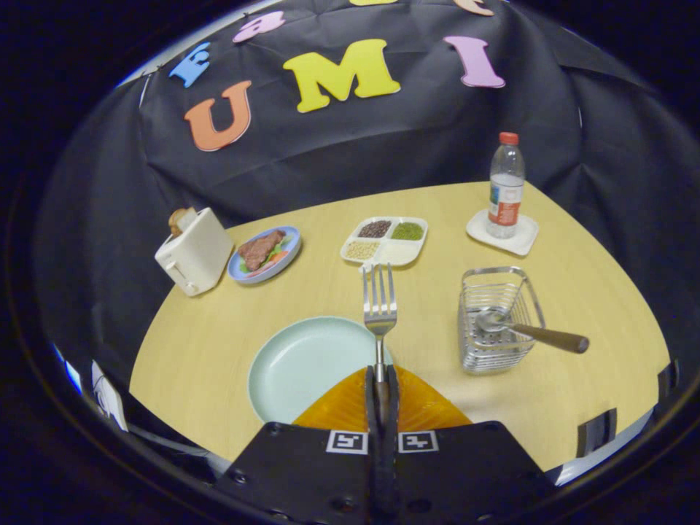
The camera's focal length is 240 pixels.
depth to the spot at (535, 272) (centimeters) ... 30
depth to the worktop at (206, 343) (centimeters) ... 37
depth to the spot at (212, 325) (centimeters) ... 40
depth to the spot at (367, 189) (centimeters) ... 80
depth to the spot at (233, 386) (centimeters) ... 28
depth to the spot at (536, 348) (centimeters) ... 20
